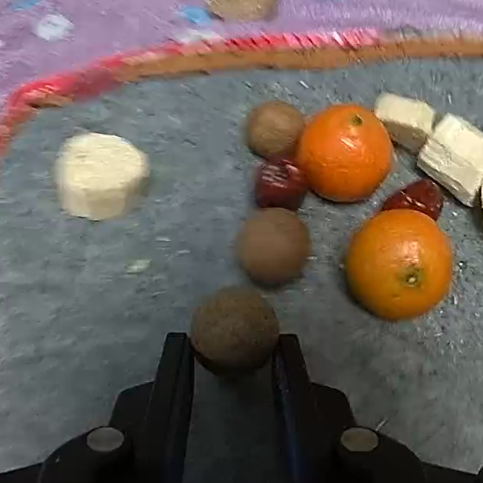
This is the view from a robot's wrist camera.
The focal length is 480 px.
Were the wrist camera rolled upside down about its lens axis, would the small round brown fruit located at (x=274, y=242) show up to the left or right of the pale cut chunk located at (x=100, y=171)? left
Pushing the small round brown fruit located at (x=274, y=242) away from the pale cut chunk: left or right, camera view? right
